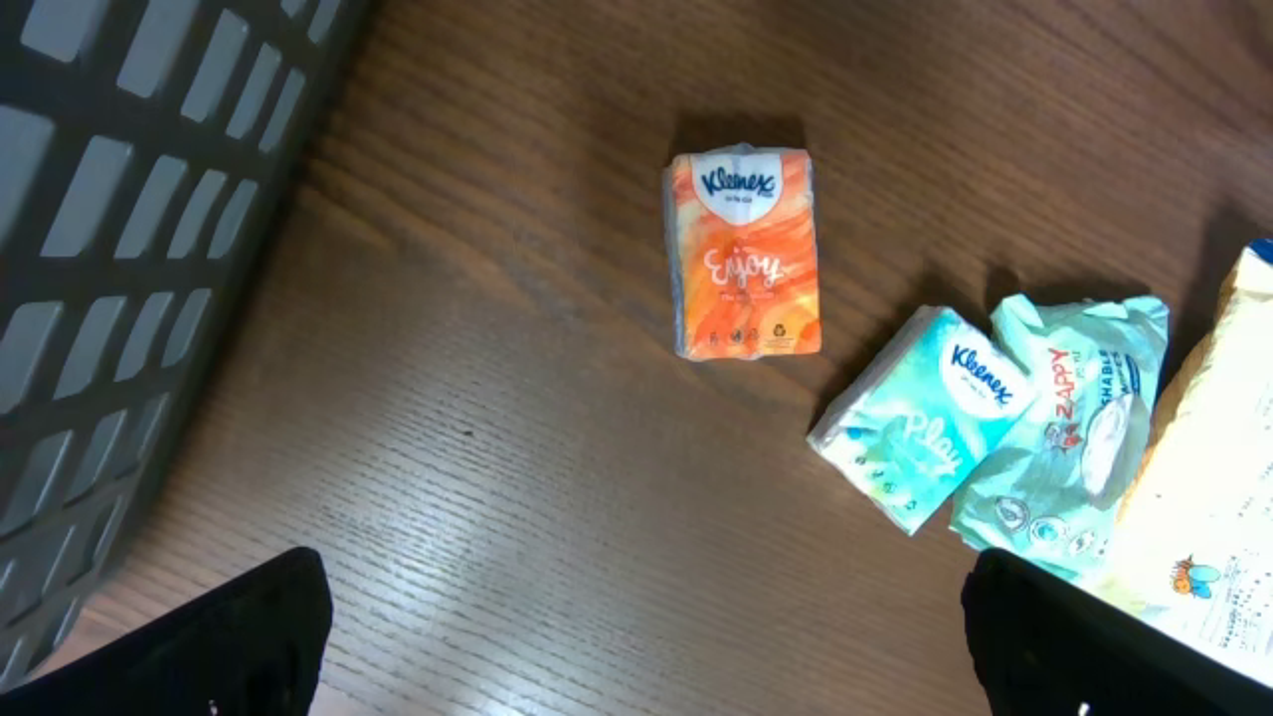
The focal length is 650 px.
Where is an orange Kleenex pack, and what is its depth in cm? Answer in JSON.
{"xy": [742, 253], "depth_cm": 23.2}
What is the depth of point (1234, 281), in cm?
25.1
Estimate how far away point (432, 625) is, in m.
0.265
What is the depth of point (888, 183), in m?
0.263
